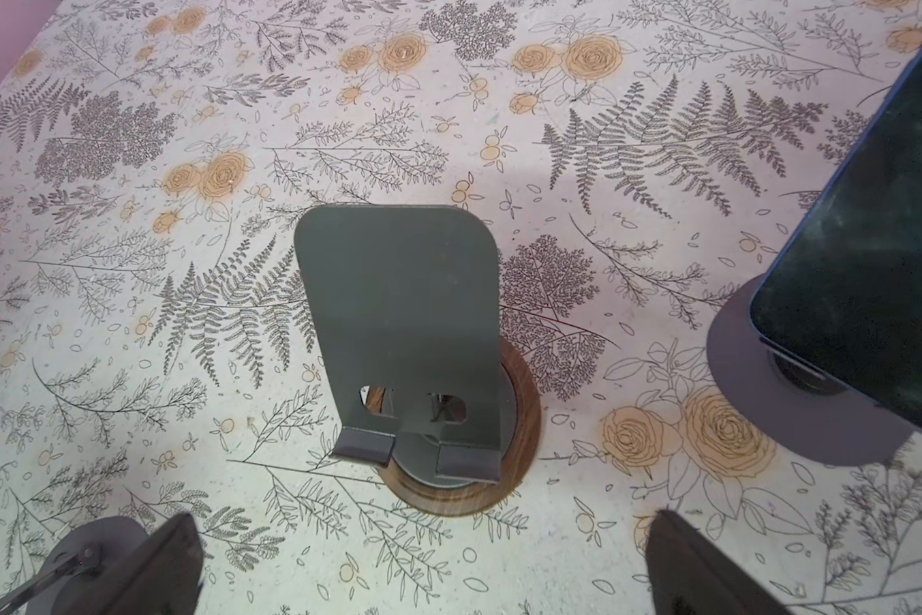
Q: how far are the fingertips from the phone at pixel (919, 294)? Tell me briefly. Around 168 millimetres to the phone at pixel (919, 294).
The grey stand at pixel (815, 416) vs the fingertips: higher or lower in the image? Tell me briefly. The grey stand at pixel (815, 416) is higher in the image.
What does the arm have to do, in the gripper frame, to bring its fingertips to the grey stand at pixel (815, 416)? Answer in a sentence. Move 177 millimetres to the right, 56 millimetres down and 93 millimetres forward.
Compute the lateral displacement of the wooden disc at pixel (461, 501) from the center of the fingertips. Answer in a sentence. It's 20 millimetres to the right.
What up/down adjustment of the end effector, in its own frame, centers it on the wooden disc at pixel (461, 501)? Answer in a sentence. You'd move 102 millimetres down.
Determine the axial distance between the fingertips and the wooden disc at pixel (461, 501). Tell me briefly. Still 91 millimetres.
